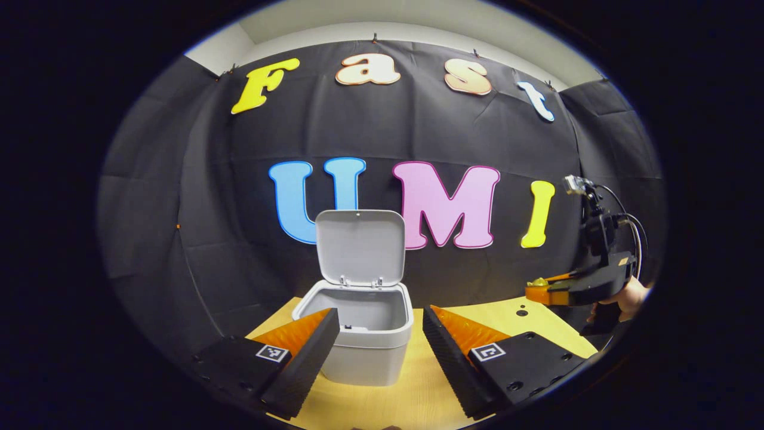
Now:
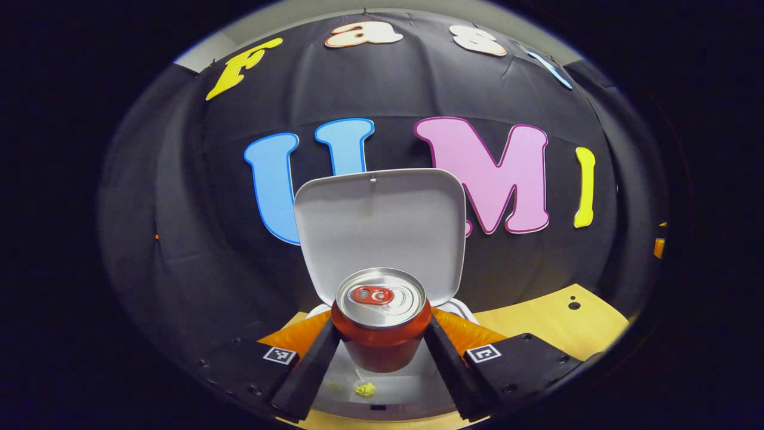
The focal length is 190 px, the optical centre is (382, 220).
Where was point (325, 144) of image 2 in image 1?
[331, 175]
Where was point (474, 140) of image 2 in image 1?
[435, 179]
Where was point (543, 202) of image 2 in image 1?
[488, 227]
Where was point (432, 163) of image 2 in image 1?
[401, 196]
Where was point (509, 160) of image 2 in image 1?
[460, 195]
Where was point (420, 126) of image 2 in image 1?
[397, 168]
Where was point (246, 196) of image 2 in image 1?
[267, 204]
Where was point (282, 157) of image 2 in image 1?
[299, 180]
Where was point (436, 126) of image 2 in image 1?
[408, 169]
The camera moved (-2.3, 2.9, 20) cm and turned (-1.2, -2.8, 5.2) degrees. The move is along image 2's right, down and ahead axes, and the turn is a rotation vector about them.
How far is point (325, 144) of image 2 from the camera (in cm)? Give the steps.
Same point in image 1: (331, 175)
Lens distortion: too large to triangulate
Depth: about 36.9 cm
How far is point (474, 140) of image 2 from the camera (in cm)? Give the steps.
Same point in image 1: (435, 179)
Lens distortion: too large to triangulate
Depth: about 34.5 cm
